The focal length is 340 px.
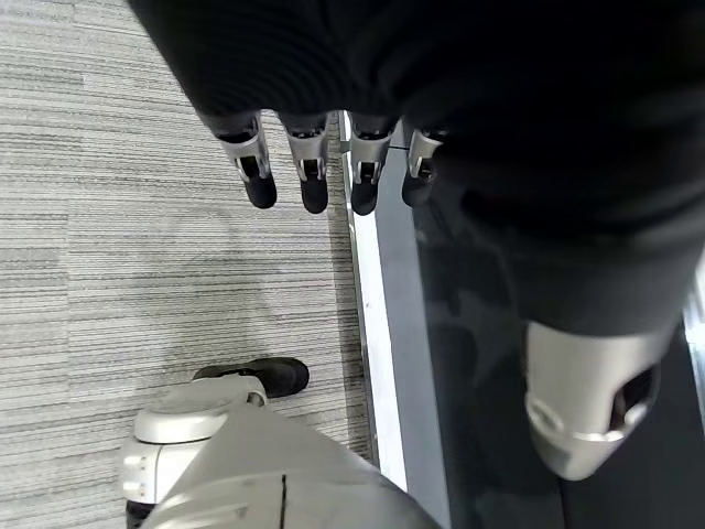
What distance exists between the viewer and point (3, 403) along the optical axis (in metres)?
0.487

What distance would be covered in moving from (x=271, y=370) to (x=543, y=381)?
1.796 ft

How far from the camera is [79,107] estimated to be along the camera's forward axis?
0.577m

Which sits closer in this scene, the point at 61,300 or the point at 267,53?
the point at 267,53

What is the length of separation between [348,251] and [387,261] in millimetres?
163

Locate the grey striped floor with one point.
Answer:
[132, 276]

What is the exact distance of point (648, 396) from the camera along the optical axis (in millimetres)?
81

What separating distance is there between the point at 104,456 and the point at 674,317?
68.2cm

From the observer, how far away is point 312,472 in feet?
0.448

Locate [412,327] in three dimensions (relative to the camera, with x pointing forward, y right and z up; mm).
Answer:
(548, 85, -69)

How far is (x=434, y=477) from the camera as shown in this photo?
526mm

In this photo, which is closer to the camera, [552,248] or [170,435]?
[552,248]

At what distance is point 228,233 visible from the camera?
62.3cm

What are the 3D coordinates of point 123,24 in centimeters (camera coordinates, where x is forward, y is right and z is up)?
(61.9, -42.8, 47.2)

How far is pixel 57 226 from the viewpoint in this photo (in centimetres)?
54.1

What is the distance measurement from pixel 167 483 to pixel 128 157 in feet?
1.889

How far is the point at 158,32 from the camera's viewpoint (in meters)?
0.060

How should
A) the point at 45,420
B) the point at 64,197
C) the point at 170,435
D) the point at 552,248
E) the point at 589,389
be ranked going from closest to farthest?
the point at 552,248
the point at 589,389
the point at 170,435
the point at 45,420
the point at 64,197
